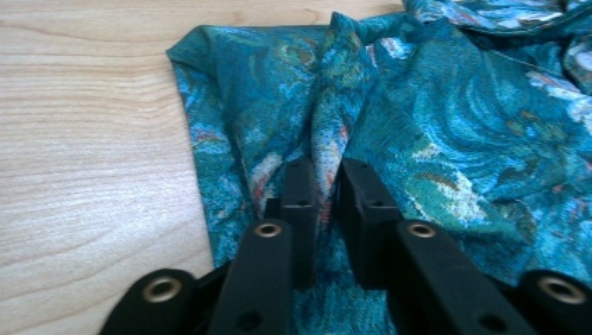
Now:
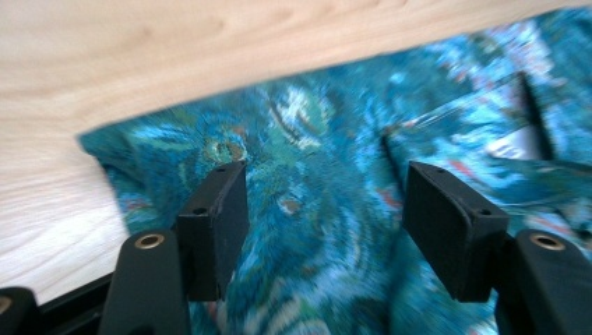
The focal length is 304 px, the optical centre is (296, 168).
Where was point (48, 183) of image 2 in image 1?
[121, 175]
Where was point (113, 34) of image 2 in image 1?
[205, 16]
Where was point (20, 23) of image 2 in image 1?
out of view
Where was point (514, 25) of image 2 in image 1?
out of view
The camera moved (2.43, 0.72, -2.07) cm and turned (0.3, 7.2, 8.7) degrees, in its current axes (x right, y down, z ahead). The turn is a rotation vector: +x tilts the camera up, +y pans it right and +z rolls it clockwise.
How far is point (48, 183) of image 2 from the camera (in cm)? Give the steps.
Match in image 1: (121, 175)
Lens distortion: small
Without the rotation = (121, 175) rotated by (-0.3, -7.2, -8.7) degrees = (70, 209)
Disparity in y = 209 − 183 = 26 px
Pixels from centre = 209 − 168 = 41 px
Depth = (focal length × move down − pixels from centre × move ahead) ÷ disparity = (304 × 0.72 − 41 × (-2.07)) ÷ 26 = (218.88 − (-84.87)) ÷ 26 = 303.75 ÷ 26 = 11.7 cm
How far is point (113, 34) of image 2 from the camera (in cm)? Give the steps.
Match in image 1: (205, 16)
Lens distortion: small
Without the rotation = (205, 16) rotated by (-0.3, -7.2, -8.7) degrees = (138, 29)
Disparity in x = 138 − 113 = 25 px
Pixels from centre = 138 − 296 = -158 px
Depth = (focal length × move right − pixels from centre × move ahead) ÷ disparity = (304 × 2.43 − (-158) × (-2.07)) ÷ 25 = (738.72 − 327.06) ÷ 25 = 411.66 ÷ 25 = 16.5 cm
